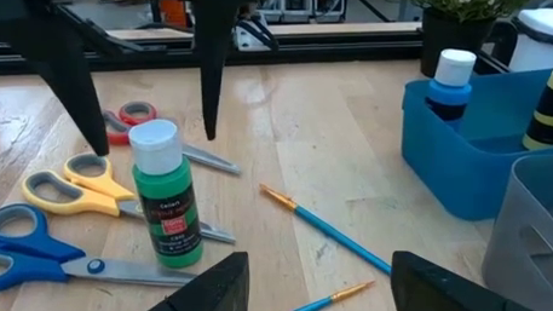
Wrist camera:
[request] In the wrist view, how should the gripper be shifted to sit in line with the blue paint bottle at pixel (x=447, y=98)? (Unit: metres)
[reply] 0.123 m right / 0.022 m up.
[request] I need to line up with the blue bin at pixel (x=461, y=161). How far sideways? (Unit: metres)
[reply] 0.119 m right.
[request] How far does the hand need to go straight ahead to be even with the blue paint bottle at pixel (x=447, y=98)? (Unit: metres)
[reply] 0.231 m.
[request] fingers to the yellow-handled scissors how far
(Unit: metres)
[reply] 0.264 m.
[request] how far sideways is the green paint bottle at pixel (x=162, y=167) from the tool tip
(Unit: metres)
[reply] 0.078 m left.
